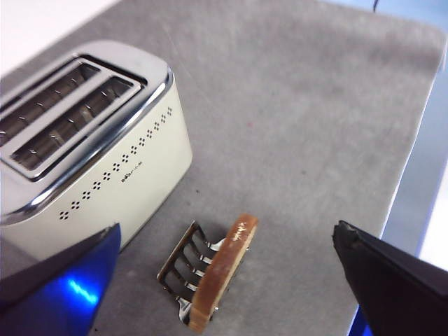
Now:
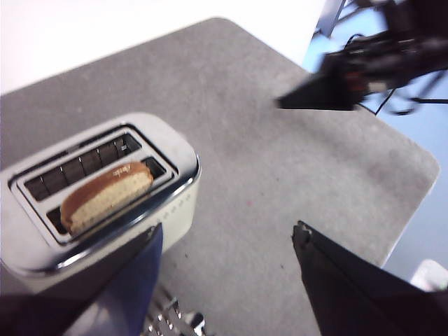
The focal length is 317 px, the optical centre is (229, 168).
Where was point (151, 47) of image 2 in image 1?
[105, 15]
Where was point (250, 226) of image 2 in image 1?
[257, 145]
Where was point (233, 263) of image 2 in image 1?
[249, 184]
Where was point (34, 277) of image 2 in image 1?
[14, 218]
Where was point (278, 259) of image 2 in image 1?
[297, 167]
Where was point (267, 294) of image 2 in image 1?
[296, 202]
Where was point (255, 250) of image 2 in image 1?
[270, 166]
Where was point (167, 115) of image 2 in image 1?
hidden
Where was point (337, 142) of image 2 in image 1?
[326, 42]
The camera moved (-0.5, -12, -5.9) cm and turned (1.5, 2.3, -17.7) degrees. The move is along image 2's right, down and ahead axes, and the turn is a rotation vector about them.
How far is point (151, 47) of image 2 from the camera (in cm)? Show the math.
In image 1: (105, 15)
Lens distortion: small
Corrected for the turn = (105, 15) rotated by (-1.5, -2.3, 17.7) degrees = (144, -9)
Parallax in y = -9 − 47 = -56 px
Pixels from centre = -9 − 168 = -177 px
Depth = (focal length × move down − pixels from centre × move ahead) ÷ parallax = (317 × (-12) − (-177) × (-5.9)) ÷ (-56) = (-3804 − 1044.3) ÷ (-56) = -4848.3 ÷ (-56) = 86.6 cm
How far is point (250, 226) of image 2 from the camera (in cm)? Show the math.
In image 1: (257, 145)
Lens distortion: small
Corrected for the turn = (257, 145) rotated by (-1.5, -2.3, 17.7) degrees = (249, 161)
Parallax in y = 161 − 226 = -65 px
Pixels from centre = 161 − 168 = -7 px
Depth = (focal length × move down − pixels from centre × move ahead) ÷ parallax = (317 × (-12) − (-7) × (-5.9)) ÷ (-65) = (-3804 − 41.3) ÷ (-65) = -3845.3 ÷ (-65) = 59.2 cm
